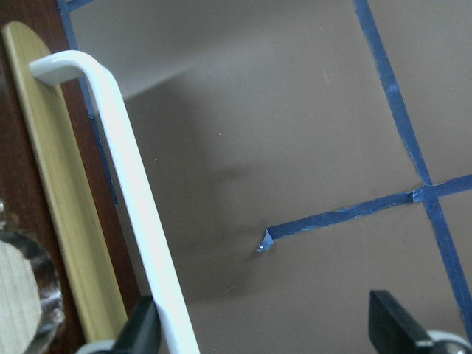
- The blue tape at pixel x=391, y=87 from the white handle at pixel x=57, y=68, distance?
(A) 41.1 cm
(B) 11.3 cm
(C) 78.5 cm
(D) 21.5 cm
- D
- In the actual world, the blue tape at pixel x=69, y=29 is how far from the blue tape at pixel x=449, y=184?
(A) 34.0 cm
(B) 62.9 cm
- A
